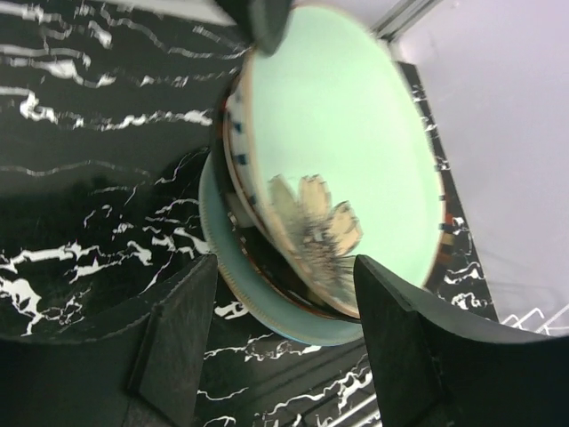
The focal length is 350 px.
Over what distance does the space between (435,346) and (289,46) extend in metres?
0.173

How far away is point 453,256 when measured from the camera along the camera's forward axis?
1.625ft

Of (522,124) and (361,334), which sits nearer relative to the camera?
(361,334)

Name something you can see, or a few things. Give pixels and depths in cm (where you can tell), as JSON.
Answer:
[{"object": "teal-rimmed plate", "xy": [267, 311], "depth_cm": 25.9}, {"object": "raised green plate", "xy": [348, 133]}]

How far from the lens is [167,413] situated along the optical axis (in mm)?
89

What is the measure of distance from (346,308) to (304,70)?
0.139m

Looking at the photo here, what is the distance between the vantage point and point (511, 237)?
489mm

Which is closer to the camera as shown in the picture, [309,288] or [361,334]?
[309,288]

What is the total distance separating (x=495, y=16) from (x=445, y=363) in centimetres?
56.3

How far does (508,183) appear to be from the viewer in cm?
48.4

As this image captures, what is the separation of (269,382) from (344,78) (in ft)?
0.818

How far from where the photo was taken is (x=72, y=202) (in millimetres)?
251

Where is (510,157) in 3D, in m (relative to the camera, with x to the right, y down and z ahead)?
(0.308, -0.082, 0.476)

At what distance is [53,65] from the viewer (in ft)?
0.875

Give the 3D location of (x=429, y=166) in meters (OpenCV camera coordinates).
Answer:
(0.121, -0.043, 0.295)

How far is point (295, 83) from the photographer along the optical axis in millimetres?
198

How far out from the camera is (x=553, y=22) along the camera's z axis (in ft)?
1.372

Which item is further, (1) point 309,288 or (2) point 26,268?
(2) point 26,268
